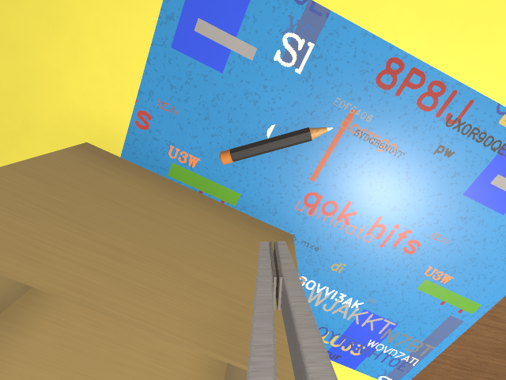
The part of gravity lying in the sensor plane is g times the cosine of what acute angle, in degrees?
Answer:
68
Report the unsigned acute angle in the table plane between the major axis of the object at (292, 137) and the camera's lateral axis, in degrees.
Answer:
16
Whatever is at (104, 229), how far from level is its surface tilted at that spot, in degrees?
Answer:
90
